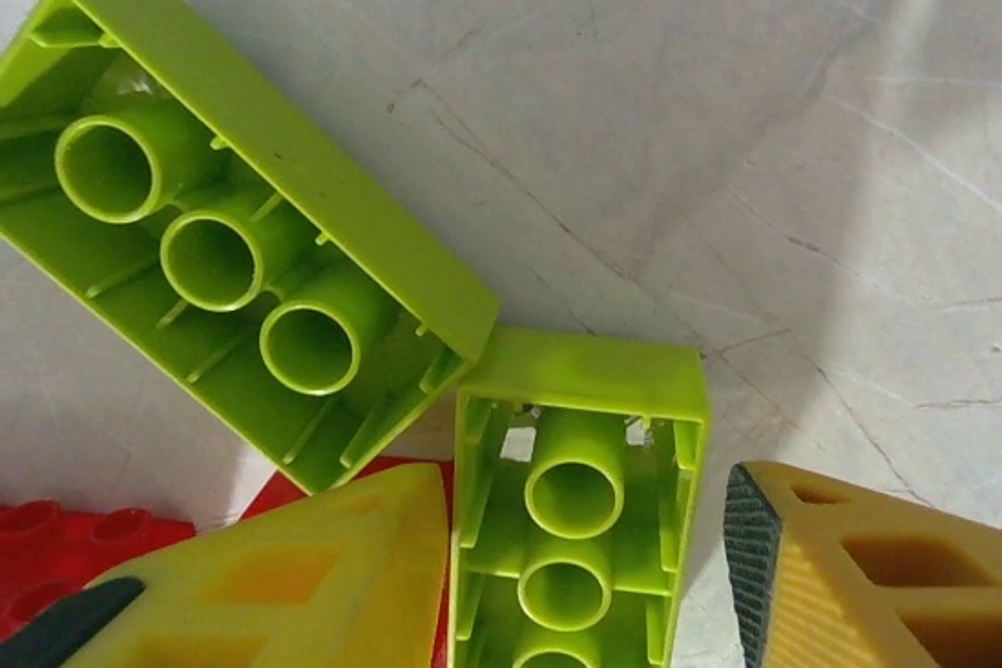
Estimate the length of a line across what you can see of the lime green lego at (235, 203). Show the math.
Actual size ≈ 3.6 cm
Edges: (119, 331), (310, 122)
Apparent size = √((310 − 119)² + (331 − 122)²) = 283 px
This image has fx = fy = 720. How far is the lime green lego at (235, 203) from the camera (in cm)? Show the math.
Depth = focal length × actual size ÷ apparent size = 720 × 3.6 ÷ 283 = 9.2 cm
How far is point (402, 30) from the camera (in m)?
0.099
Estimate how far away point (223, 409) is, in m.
0.092
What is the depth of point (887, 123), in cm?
9.9
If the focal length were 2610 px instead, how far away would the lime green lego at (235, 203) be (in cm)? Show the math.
Depth = focal length × actual size ÷ apparent size = 2610 × 3.6 ÷ 283 = 33.2 cm
